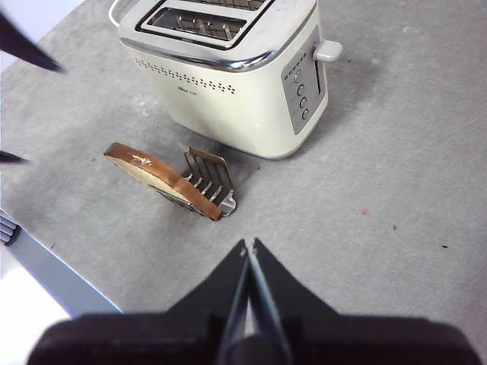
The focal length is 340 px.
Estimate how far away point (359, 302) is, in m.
0.362
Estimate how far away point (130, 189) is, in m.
0.524
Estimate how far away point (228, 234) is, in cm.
44.3
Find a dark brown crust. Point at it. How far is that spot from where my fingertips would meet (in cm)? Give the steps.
Where the fingertips would meet: at (252, 263), depth ≈ 12.3 cm
Dark brown crust: at (119, 151), depth ≈ 36.4 cm
Forward = object depth - fingertip depth = 36.4 - 12.3 = 24.1 cm
Right of the fingertips ≈ -13.9 cm
Down from the fingertips ≈ -6.1 cm
Total distance = √(forward² + right² + down²) = √(24.1² + (-13.9)² + (-6.1)²) = 28.5 cm
